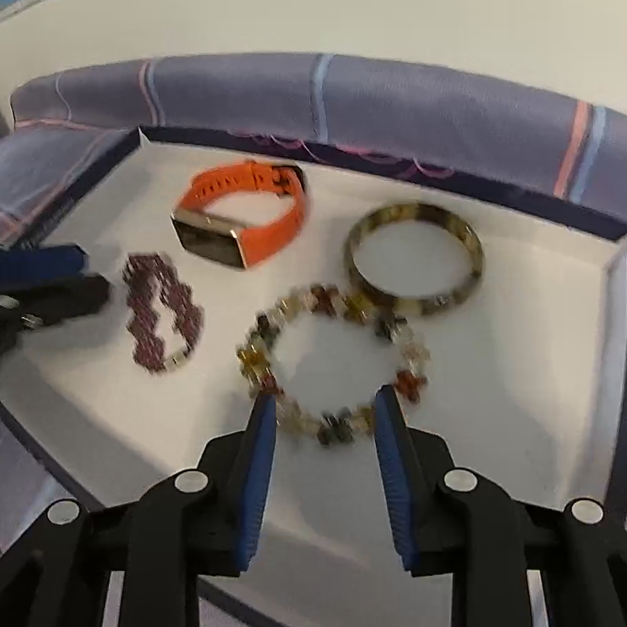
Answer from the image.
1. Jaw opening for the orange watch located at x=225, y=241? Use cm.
roughly 6.4 cm
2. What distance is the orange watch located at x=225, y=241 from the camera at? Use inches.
roughly 7.2 in
